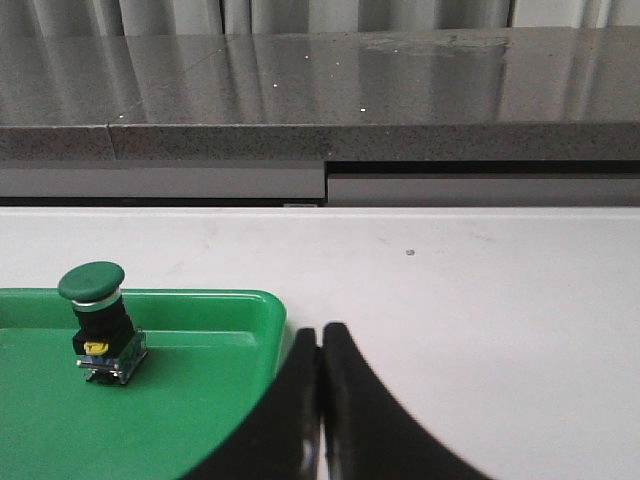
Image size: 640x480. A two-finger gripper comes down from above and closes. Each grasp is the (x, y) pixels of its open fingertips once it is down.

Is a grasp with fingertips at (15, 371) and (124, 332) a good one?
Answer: No

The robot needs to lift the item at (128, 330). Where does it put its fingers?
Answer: [[51, 332], [149, 299]]

